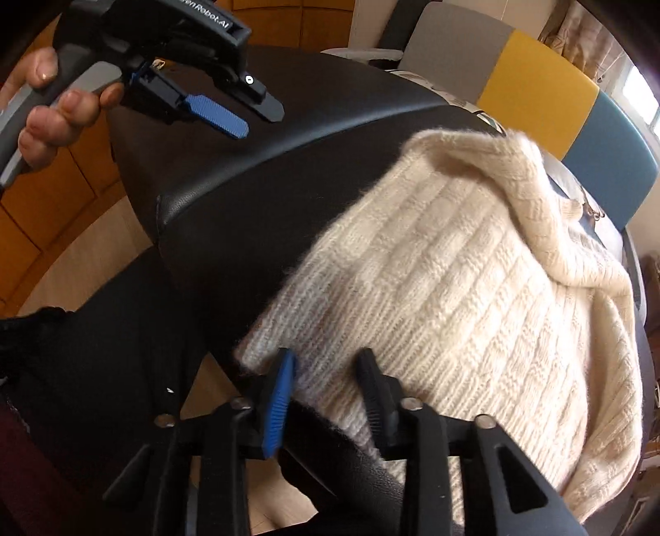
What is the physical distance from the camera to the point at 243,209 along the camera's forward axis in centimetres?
19.5

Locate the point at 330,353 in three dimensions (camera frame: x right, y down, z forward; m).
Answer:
(0.003, 0.033, 0.121)

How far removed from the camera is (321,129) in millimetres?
259

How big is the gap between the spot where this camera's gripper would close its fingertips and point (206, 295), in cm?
9.5

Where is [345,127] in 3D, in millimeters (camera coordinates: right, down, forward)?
(24, -194, 267)

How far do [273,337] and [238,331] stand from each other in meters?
0.035

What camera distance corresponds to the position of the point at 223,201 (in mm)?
199

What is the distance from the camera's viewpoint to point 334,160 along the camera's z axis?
231 mm

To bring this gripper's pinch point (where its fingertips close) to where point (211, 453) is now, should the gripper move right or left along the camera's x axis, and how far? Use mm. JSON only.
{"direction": "left", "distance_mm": 31}

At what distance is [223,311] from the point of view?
158mm

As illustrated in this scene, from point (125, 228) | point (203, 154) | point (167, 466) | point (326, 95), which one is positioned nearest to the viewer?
point (167, 466)

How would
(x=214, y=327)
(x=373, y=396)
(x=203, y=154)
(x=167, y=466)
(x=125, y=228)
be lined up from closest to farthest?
1. (x=167, y=466)
2. (x=373, y=396)
3. (x=214, y=327)
4. (x=203, y=154)
5. (x=125, y=228)

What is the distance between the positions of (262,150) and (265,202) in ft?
0.255

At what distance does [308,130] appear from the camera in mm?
255

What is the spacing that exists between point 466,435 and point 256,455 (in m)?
0.064

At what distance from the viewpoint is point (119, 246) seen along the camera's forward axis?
2.840 feet

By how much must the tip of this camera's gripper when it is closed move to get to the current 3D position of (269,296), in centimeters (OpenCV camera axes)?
(-3.7, -3.0, 3.2)

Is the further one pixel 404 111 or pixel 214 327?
pixel 404 111

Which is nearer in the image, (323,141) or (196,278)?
(196,278)

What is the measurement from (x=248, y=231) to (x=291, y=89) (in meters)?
0.310

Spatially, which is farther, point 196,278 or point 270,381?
point 196,278

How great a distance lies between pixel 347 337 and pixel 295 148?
8.33 inches

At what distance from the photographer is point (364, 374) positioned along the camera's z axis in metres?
0.098

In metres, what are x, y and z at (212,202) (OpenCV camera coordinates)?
(-0.098, -0.073, 0.198)

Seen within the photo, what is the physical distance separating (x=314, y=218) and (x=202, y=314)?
0.362 feet

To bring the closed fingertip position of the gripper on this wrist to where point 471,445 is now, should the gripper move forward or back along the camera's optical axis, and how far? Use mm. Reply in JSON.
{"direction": "back", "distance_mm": 74}

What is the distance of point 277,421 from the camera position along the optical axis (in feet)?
0.256
